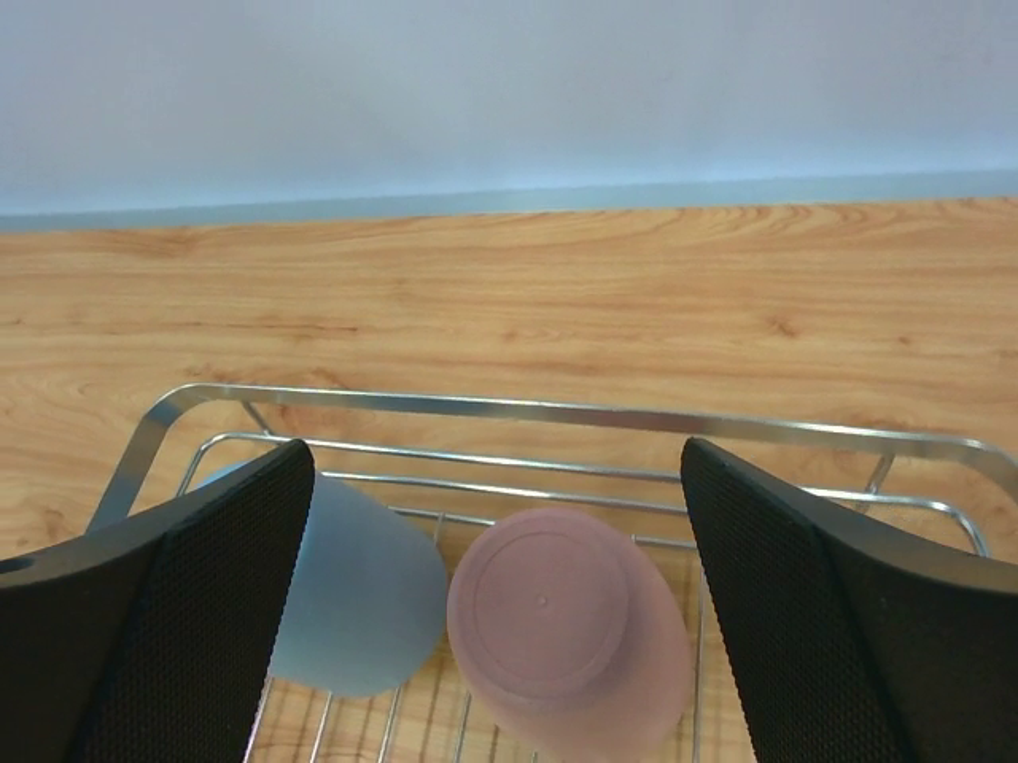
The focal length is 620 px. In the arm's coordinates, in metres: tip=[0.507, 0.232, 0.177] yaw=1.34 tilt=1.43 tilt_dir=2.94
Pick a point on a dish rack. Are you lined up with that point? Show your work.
Dish rack: pixel (422, 722)
Where the gripper would land, going straight down: (520, 500)
Error right in the image ≈ -0.075 m
Error up in the image ≈ -0.046 m
Image right, in the arm's axes = (cos(yaw), sin(yaw)) = (cos(1.34), sin(1.34)) = (0.229, 0.973)
Image up, in the arm's axes = (-sin(yaw), cos(yaw)) = (-0.973, 0.229)
Move = error right · image right + error up · image up = -0.075 · (0.229, 0.973) + (-0.046) · (-0.973, 0.229) = (0.028, -0.084) m
New position = tip + move = (0.507, 0.232) + (0.028, -0.084) = (0.535, 0.148) m
Length of the move = √(0.028² + (-0.084)²) = 0.089 m
Lined up (within 0.02 m)? 0.089 ≥ 0.02, so no
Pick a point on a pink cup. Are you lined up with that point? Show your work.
Pink cup: pixel (567, 631)
Where the gripper would land, going straight down: (520, 500)
Error right in the image ≈ 0.010 m
Error up in the image ≈ -0.036 m
Image right, in the arm's axes = (cos(yaw), sin(yaw)) = (cos(1.34), sin(1.34)) = (0.229, 0.973)
Image up, in the arm's axes = (-sin(yaw), cos(yaw)) = (-0.973, 0.229)
Move = error right · image right + error up · image up = 0.010 · (0.229, 0.973) + (-0.036) · (-0.973, 0.229) = (0.037, 0.001) m
New position = tip + move = (0.507, 0.232) + (0.037, 0.001) = (0.544, 0.233) m
Length of the move = √(0.037² + 0.001²) = 0.037 m
Lined up (within 0.02 m)? 0.037 ≥ 0.02, so no
